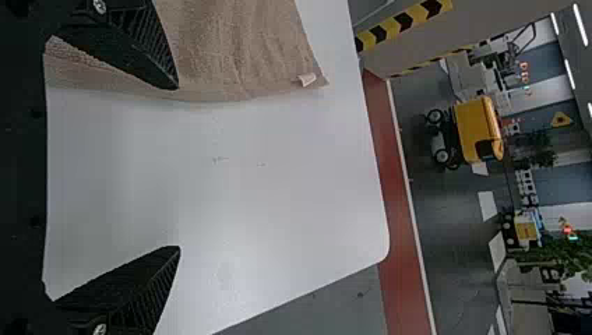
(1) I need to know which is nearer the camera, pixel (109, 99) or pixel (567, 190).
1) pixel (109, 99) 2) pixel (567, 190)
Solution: 1
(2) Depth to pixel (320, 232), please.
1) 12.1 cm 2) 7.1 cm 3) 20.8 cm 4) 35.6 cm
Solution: 4
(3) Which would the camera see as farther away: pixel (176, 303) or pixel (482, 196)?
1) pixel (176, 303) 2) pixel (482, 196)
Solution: 2
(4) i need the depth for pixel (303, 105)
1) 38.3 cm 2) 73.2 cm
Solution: 1
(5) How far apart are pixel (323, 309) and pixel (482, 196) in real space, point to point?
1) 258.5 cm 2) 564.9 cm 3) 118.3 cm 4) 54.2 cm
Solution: 2
